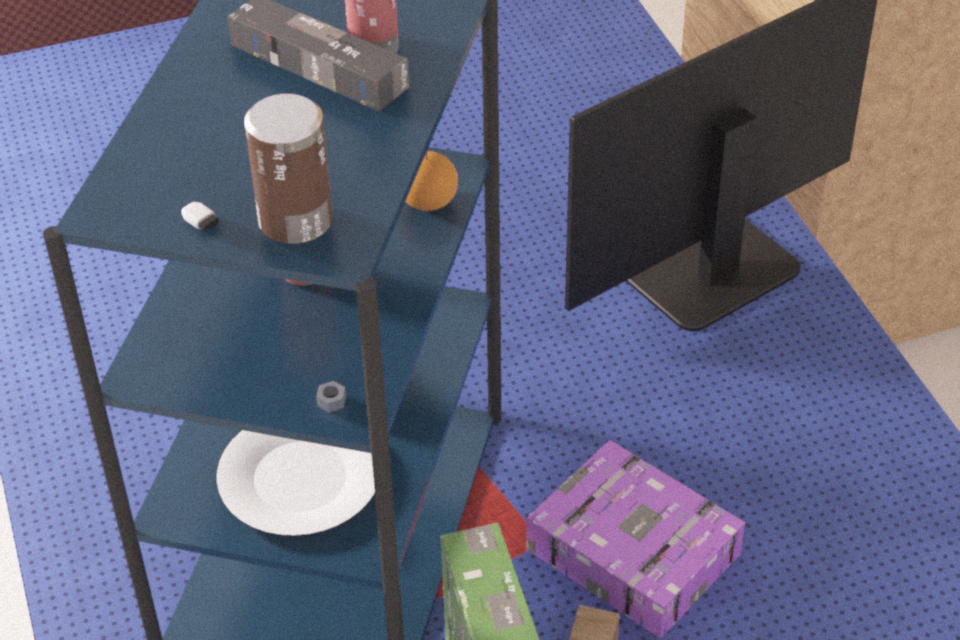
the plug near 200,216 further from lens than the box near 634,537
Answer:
No
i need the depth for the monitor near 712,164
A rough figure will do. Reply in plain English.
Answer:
The image puts the monitor near 712,164 at a depth of 2.3 m.
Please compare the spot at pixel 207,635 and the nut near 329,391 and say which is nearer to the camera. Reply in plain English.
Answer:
Measured from the camera, the closer of the spot at pixel 207,635 and the nut near 329,391 is the nut near 329,391.
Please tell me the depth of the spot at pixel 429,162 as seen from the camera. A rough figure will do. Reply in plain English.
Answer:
In camera coordinates, the spot at pixel 429,162 has a depth of 1.9 m.
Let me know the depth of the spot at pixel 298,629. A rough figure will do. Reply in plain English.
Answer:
The distance between the camera and the spot at pixel 298,629 comes out to 2.0 m.
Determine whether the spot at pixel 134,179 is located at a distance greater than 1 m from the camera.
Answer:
Yes
